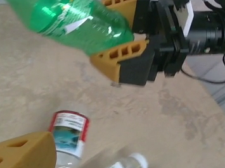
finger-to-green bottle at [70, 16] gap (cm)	16.1
